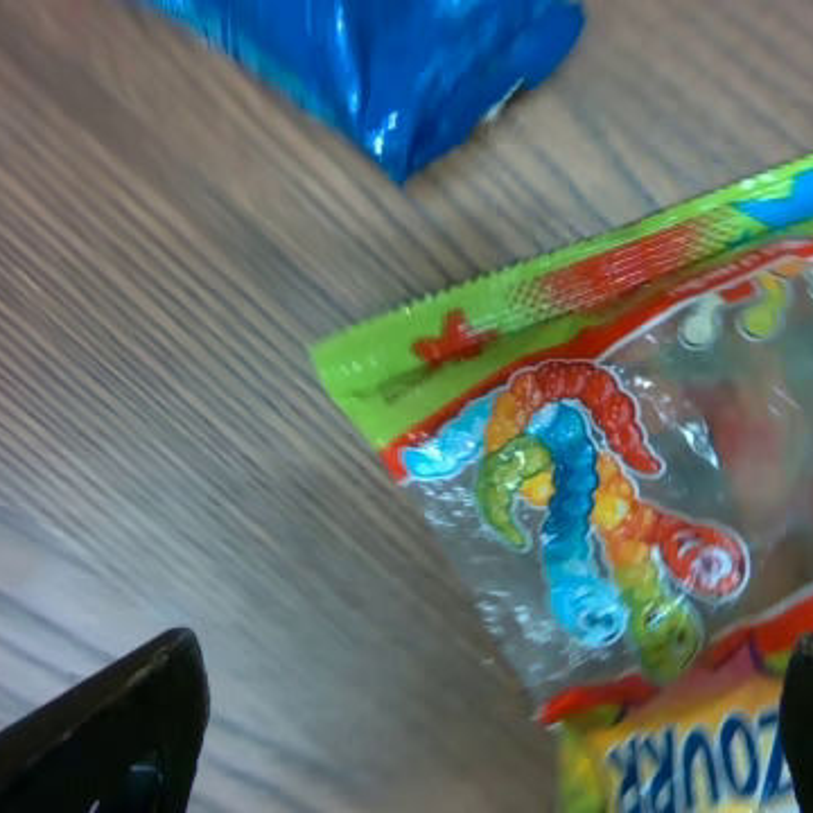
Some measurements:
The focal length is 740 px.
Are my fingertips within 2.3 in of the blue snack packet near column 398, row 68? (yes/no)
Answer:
No
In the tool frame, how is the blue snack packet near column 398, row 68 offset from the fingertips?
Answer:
Left: 0.7 in, up: 2.8 in, forward: 3.0 in
